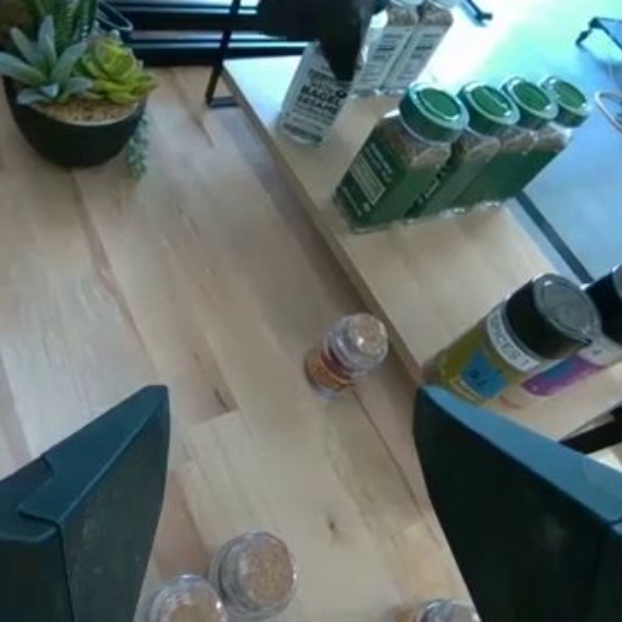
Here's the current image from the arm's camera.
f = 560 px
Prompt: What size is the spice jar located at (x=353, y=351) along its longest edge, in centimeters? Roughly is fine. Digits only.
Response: 7

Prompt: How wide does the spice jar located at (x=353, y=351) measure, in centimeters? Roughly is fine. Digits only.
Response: 3

